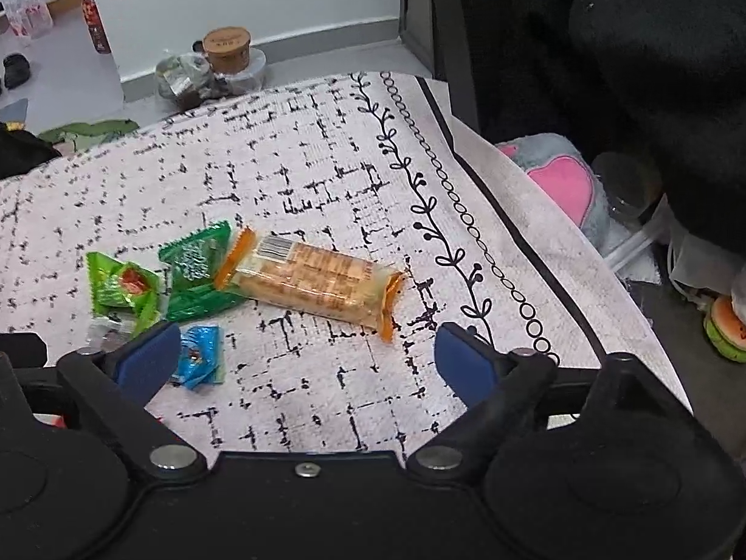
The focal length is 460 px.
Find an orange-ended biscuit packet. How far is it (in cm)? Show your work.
Pixel: (272, 270)
Endpoints: (302, 310), (321, 248)
Size in pixels = √((321 − 302)² + (310 − 248)²) = 65 px
True size ≈ 3.8 cm
Distance from the camera = focal length × true size / size in pixels = 460 × 3.8 / 65 = 26.9 cm
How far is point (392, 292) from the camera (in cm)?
25.9
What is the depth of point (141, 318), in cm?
26.9
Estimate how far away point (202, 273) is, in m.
0.265
